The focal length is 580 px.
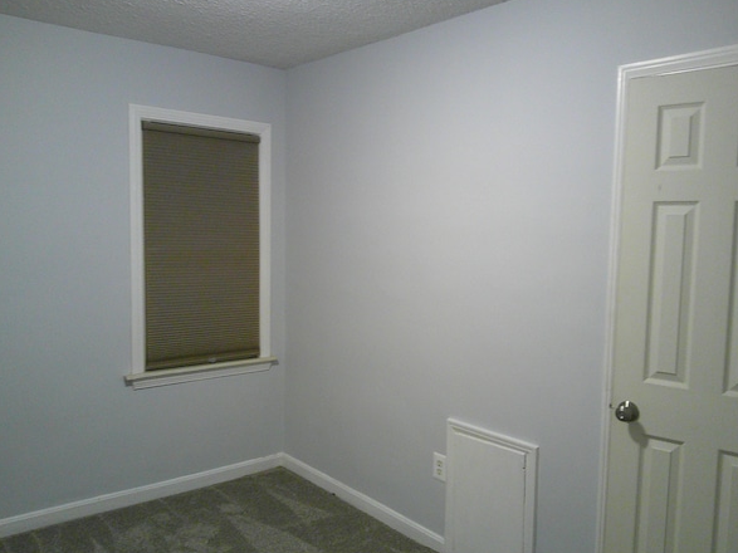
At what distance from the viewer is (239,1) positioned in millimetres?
2483

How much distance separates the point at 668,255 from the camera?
1943mm

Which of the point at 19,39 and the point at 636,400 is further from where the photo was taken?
the point at 19,39

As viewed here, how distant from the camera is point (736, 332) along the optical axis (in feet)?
5.97

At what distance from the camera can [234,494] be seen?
3.32m

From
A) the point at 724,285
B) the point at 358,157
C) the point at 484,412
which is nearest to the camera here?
the point at 724,285

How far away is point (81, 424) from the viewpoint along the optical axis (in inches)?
118

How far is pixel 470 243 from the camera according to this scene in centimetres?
258

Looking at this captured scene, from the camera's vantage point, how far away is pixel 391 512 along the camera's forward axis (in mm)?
3007

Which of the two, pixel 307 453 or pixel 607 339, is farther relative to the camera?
pixel 307 453

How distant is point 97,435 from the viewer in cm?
306

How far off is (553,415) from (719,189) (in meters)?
1.02

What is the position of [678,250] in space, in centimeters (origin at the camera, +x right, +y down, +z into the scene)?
(102, -8, 192)

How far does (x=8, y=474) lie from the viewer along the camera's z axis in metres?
2.82

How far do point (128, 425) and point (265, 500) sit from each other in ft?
2.82

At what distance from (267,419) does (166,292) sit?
41.5 inches

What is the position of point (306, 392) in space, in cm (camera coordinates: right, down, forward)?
(-39, 72, 359)

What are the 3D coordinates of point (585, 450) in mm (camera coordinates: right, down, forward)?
(817, 658, 2191)

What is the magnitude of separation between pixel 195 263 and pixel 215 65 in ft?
3.71

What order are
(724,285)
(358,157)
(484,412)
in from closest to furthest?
(724,285) → (484,412) → (358,157)

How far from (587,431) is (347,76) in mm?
2168

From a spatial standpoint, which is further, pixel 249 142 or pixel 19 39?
pixel 249 142

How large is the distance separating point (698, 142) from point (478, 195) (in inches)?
34.9
